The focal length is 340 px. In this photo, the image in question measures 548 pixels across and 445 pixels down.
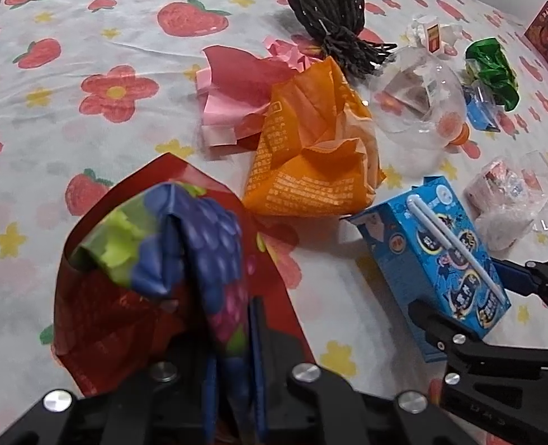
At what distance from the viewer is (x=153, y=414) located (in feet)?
0.206

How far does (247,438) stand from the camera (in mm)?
96

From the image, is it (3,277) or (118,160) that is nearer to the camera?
(3,277)

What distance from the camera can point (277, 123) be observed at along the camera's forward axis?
0.725 ft

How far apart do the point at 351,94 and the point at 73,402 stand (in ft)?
0.721

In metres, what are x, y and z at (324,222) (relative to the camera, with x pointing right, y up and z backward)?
(0.036, 0.000, -0.244)

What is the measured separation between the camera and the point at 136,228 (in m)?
0.075

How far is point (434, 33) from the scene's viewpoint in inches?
12.13

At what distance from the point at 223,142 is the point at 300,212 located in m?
0.074

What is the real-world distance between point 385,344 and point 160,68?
0.941 ft

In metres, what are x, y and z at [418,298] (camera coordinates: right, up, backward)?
(0.089, -0.046, -0.193)

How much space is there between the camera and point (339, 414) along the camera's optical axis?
0.211 ft

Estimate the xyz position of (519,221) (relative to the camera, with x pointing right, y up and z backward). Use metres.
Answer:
(0.212, 0.001, -0.240)

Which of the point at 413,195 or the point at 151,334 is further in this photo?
the point at 413,195

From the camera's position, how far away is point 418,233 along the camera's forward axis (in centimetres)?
19.1

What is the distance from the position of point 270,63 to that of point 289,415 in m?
0.210

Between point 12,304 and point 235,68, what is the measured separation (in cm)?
22.4

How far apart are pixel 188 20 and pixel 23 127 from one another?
203 mm

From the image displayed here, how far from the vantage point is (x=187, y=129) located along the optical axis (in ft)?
0.816

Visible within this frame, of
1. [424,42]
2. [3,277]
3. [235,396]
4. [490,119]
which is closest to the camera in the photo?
[235,396]

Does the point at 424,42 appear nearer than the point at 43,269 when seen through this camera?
No

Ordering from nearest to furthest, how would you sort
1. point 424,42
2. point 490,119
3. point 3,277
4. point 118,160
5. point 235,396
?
point 235,396 → point 3,277 → point 118,160 → point 424,42 → point 490,119

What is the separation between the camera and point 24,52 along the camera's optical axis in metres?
0.246
